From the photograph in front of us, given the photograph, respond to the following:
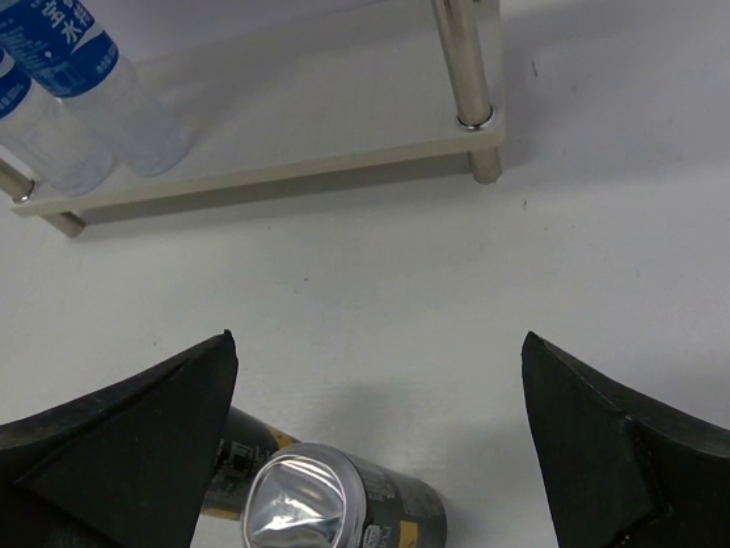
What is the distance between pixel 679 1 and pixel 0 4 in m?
0.550

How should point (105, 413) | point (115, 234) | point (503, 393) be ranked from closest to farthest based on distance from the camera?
point (105, 413)
point (503, 393)
point (115, 234)

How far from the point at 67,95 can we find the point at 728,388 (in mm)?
508

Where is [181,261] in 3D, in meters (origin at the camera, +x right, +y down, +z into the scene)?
(-0.178, -0.012, 0.512)

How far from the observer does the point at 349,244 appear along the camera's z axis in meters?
0.453

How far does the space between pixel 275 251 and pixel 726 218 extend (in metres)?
0.362

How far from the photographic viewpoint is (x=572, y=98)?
17.72 inches

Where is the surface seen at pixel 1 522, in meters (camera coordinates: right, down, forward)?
(-0.045, 0.031, 0.066)

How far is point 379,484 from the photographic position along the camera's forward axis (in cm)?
22.5

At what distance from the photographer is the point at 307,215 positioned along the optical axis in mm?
487

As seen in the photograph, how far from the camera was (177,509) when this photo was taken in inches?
4.47

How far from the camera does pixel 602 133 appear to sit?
1.382 feet

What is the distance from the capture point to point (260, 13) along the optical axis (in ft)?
2.120

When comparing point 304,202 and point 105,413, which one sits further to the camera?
point 304,202

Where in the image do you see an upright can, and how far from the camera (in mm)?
(303, 518), 201 mm

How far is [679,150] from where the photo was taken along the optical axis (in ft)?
1.279

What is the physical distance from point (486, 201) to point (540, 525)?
0.810 feet

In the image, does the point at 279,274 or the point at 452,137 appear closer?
the point at 452,137
